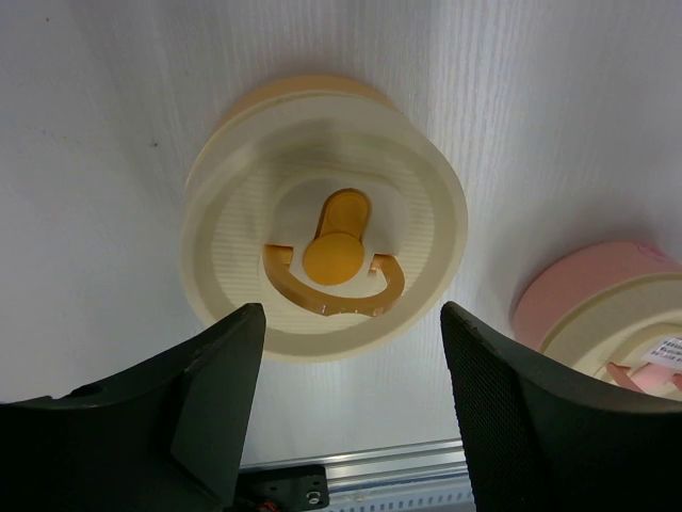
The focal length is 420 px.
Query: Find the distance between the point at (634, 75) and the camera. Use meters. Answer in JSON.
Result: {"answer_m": 0.203}
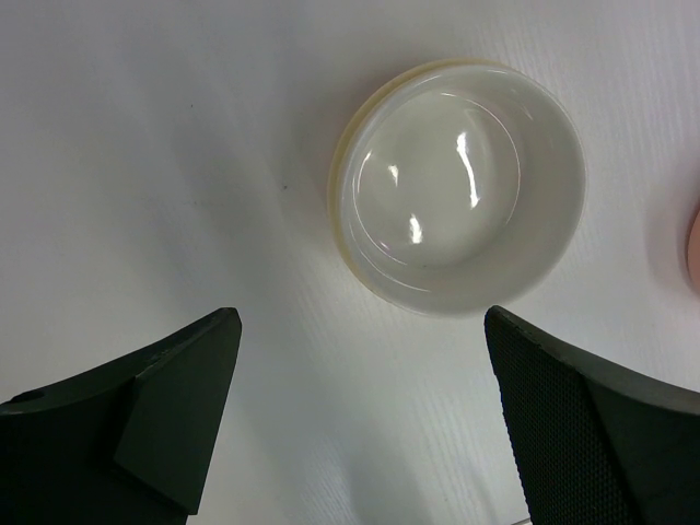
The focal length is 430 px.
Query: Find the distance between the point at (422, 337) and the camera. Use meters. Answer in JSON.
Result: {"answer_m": 0.263}
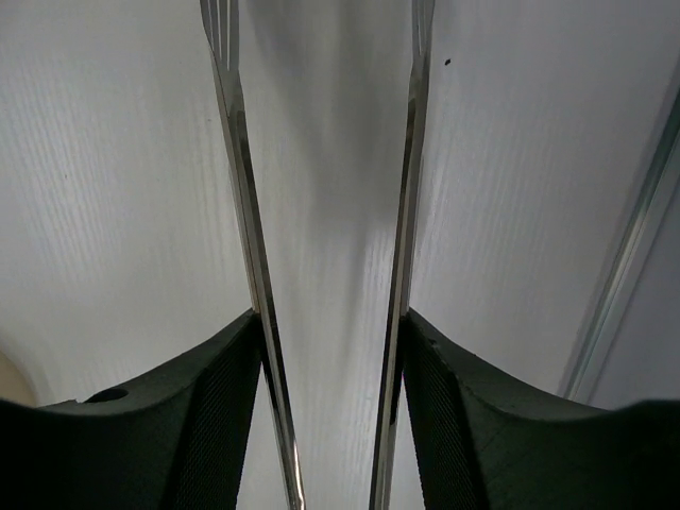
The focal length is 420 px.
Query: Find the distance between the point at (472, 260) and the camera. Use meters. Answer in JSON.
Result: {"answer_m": 0.190}
